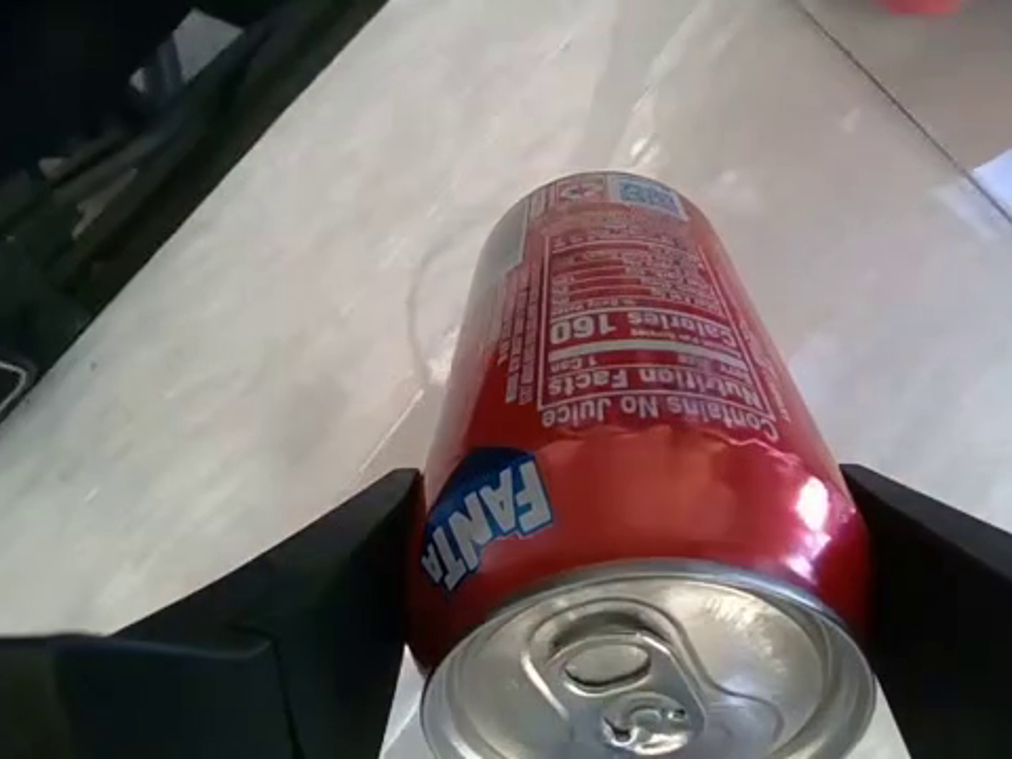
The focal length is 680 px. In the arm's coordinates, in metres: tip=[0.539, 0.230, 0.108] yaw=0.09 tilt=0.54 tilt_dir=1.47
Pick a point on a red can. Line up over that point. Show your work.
Red can: at (639, 507)
Spot straight below the gripper: (629, 496)
Gap right in the image ~ -0.007 m
Gap up in the image ~ -0.001 m
Image right, in the arm's axes = (cos(yaw), sin(yaw)) = (cos(0.09), sin(0.09)) = (0.996, 0.090)
Image up, in the arm's axes = (-sin(yaw), cos(yaw)) = (-0.090, 0.996)
Move = gap right * image right + gap up * image up = -0.007 * (0.996, 0.090) + (-0.001) * (-0.090, 0.996) = (-0.007, -0.002) m
New position = tip + move = (0.539, 0.230) + (-0.007, -0.002) = (0.532, 0.228) m
Distance to move = sqrt((-0.007)**2 + (-0.002)**2) = 0.007 m
Lined up to begin with (within 0.02 m)? 0.007 < 0.02, so yes
